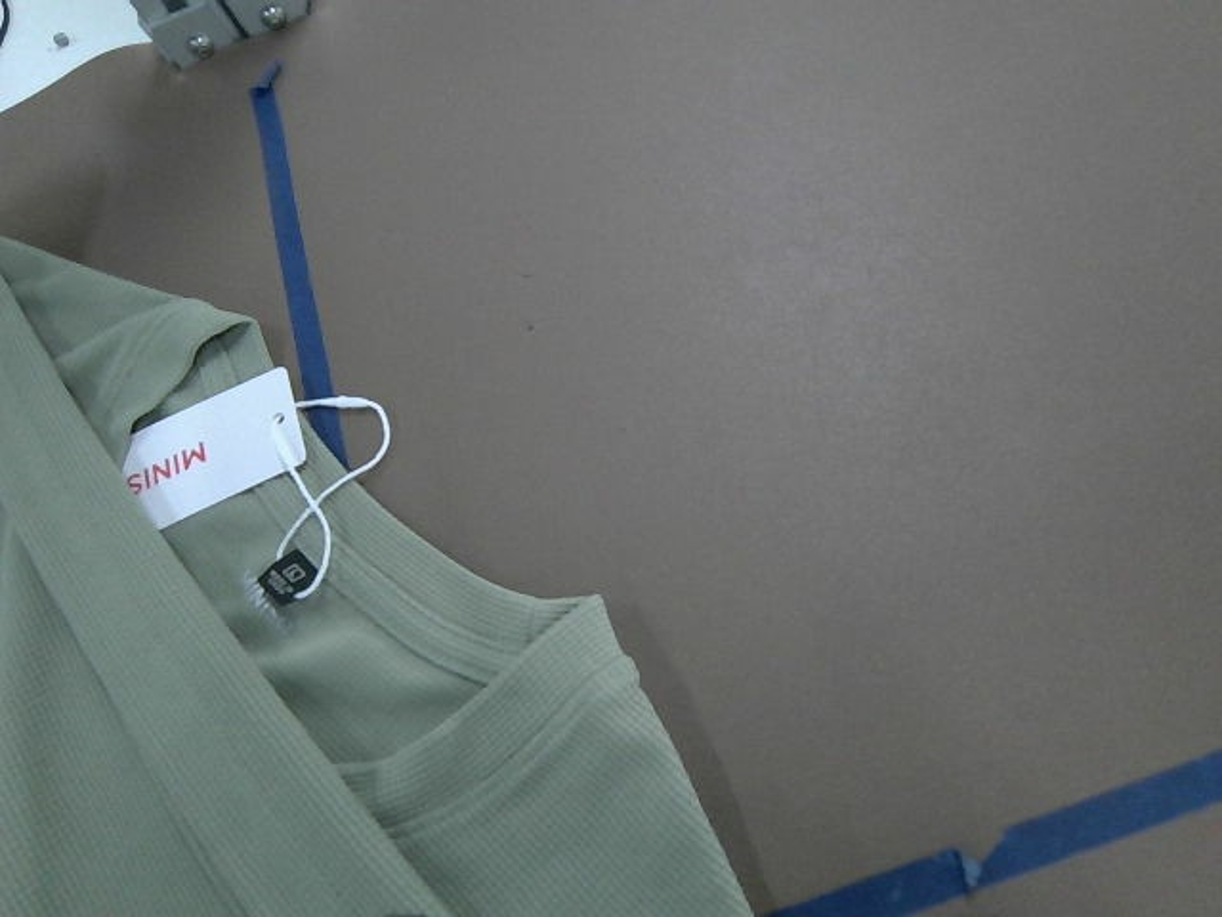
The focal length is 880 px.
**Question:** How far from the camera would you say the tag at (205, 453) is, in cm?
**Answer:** Looking through the camera, the tag at (205, 453) is about 28.8 cm away.

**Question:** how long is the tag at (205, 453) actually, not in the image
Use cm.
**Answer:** The maximum extent of the tag at (205, 453) is roughly 6.0 cm.

